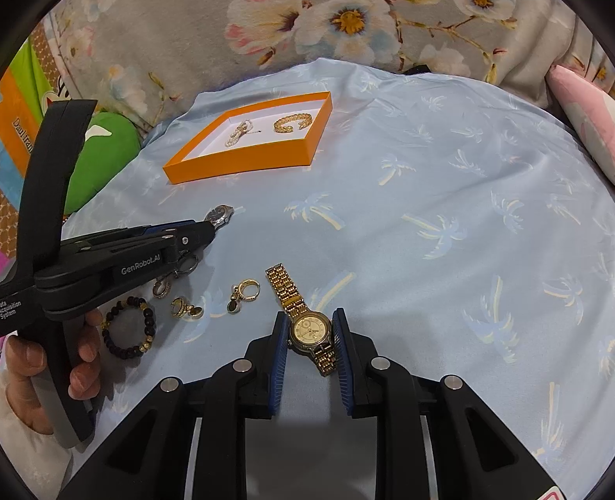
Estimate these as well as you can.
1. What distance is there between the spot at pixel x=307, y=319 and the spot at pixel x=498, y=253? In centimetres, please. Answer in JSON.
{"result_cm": 13.8}
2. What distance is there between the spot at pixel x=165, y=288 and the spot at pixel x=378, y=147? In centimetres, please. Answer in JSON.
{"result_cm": 25.4}
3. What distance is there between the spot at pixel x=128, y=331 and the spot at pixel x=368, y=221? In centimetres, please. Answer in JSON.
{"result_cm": 20.6}
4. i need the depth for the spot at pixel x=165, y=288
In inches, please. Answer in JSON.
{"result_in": 6.6}
